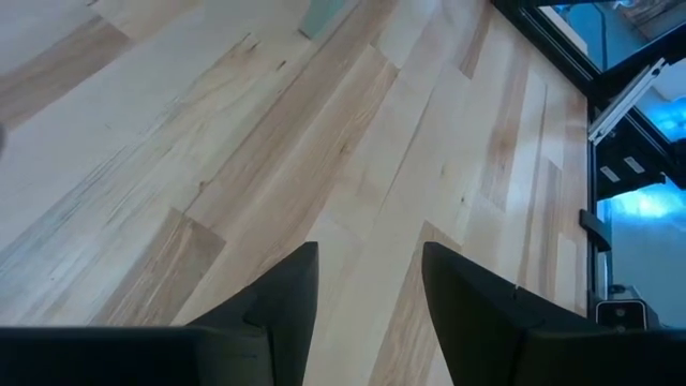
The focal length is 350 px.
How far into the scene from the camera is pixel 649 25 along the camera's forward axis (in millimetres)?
3736

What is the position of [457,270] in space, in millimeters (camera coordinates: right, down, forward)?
(27, 18, 83)

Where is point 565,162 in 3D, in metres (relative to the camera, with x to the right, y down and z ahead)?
(0.306, -0.048, 0.480)

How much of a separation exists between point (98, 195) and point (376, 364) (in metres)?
0.208

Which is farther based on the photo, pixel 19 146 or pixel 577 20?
pixel 577 20

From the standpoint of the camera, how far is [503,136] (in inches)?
16.80

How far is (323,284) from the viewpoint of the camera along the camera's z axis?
245 millimetres

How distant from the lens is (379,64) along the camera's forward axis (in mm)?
362

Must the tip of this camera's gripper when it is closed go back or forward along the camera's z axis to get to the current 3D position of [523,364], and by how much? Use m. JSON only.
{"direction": "back", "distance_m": 0.052}

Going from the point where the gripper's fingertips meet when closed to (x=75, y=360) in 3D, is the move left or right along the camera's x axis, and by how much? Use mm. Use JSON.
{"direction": "left", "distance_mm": 37}

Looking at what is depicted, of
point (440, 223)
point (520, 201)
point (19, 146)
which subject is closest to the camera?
point (19, 146)

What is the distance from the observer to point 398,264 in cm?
28.2

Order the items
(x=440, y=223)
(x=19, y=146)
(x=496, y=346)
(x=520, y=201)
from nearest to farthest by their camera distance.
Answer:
(x=496, y=346)
(x=19, y=146)
(x=440, y=223)
(x=520, y=201)

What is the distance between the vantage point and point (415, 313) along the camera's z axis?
27.3 centimetres

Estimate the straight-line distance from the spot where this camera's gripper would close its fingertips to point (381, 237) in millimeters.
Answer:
176

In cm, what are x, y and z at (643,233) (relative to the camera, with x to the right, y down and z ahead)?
(204.3, 25.0, 235.1)

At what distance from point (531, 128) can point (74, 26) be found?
494mm

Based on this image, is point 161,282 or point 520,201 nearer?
point 161,282

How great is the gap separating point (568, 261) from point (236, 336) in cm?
45.0

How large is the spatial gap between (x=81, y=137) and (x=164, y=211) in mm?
65

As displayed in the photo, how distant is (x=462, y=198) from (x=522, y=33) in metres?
0.388

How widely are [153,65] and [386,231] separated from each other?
0.213m

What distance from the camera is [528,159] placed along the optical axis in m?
0.437

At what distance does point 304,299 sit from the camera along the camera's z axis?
0.262ft

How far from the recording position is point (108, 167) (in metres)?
0.207

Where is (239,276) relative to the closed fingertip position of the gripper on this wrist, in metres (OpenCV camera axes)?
(-0.077, 0.031, 0.111)
